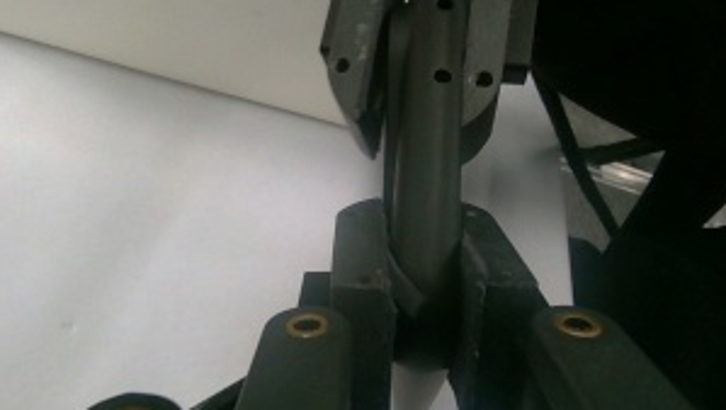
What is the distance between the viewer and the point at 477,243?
0.09 metres

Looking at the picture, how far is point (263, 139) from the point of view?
0.32 m

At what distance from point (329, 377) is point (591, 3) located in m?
0.26

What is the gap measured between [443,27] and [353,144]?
23.4cm

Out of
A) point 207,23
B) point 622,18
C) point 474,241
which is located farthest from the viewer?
point 207,23

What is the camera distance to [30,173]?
0.27m

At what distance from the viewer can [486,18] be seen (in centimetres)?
11.5

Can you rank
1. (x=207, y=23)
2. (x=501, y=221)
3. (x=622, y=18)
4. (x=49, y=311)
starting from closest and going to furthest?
1. (x=49, y=311)
2. (x=622, y=18)
3. (x=207, y=23)
4. (x=501, y=221)

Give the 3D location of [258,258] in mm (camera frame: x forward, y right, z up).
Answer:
(271, -54, -28)

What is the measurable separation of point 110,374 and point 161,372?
21mm

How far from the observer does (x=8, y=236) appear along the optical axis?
24.5cm

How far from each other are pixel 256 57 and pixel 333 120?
0.199 feet

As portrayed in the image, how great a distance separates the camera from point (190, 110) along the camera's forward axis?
1.053ft

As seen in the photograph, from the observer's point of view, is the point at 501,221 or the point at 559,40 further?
the point at 501,221

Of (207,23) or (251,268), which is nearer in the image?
(251,268)

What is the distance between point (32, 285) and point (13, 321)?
0.061ft

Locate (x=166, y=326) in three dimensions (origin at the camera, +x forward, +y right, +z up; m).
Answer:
(0.238, -0.091, -0.056)

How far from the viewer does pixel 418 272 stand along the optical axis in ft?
0.31

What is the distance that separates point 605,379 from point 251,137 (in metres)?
0.28

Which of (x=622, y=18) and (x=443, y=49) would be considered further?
(x=622, y=18)

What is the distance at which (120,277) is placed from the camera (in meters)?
0.25

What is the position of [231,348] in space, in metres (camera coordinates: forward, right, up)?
(0.239, -0.061, -0.066)

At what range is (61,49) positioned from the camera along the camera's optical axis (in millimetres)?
324
